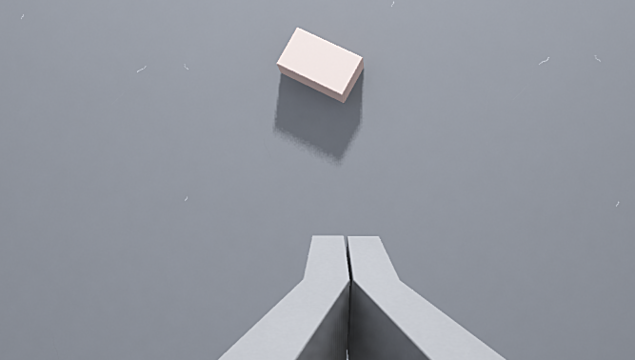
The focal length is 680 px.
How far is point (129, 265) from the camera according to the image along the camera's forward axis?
15.05 inches

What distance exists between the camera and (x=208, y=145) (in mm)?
392

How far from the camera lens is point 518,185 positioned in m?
0.37

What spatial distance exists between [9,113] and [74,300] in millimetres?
123

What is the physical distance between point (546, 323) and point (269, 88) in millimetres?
195

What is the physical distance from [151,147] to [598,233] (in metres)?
0.25

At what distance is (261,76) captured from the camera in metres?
0.40

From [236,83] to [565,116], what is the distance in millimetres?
183

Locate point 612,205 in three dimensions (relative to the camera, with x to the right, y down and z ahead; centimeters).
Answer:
(15.2, 1.3, 36.1)

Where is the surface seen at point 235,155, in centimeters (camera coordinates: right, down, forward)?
(-4.7, -1.4, 38.8)

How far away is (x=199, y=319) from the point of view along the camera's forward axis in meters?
0.37

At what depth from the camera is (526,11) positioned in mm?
387

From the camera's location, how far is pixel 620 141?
367 mm

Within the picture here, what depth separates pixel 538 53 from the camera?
381 mm
